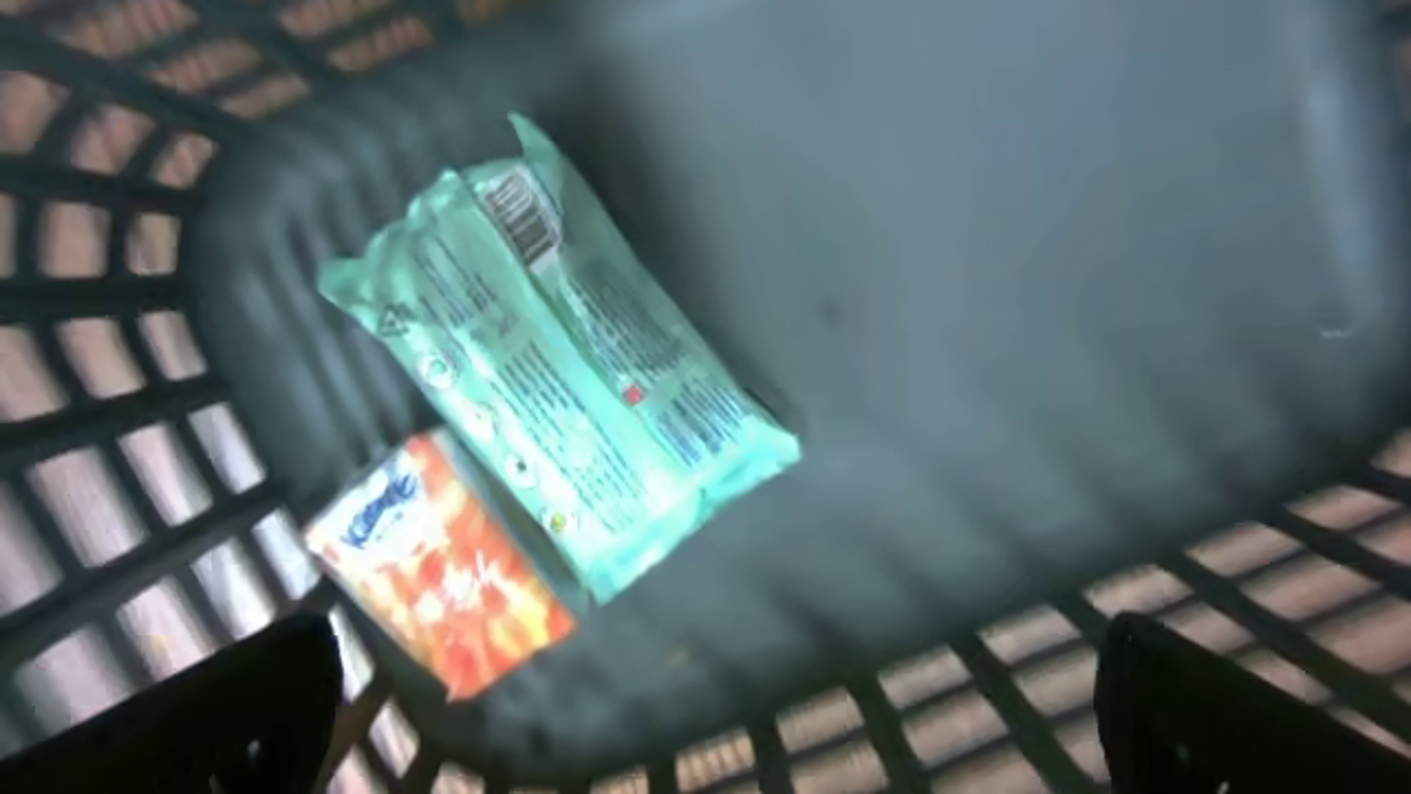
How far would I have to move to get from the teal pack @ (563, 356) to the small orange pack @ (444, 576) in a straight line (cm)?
7.5 centimetres
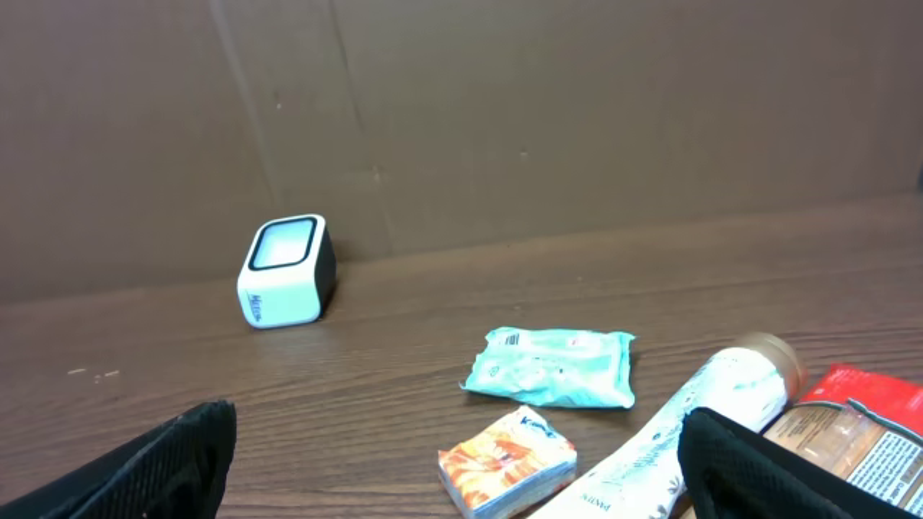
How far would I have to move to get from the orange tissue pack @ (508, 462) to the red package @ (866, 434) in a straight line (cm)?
18.9 centimetres
